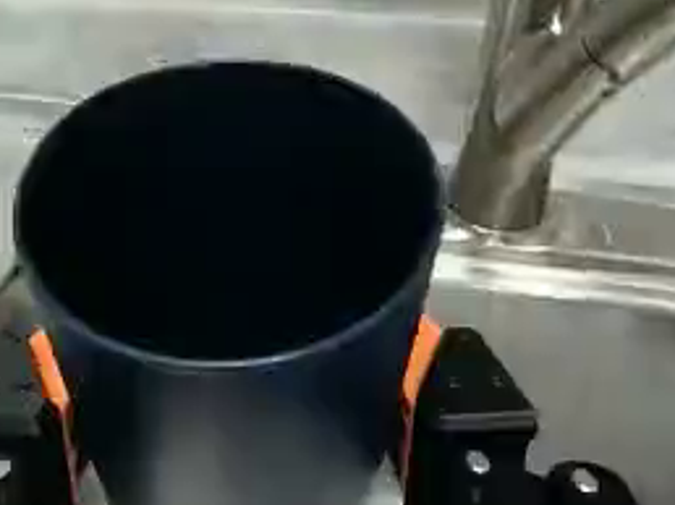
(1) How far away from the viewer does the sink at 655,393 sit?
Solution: About 391mm.
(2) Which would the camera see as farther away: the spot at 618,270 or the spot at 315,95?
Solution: the spot at 618,270
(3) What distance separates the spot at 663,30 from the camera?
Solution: Roughly 219mm.
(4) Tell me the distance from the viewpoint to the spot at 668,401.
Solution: 393mm.
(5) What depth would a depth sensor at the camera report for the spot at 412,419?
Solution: 143mm from the camera.
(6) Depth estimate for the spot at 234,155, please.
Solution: The camera is 159mm from the spot at 234,155.
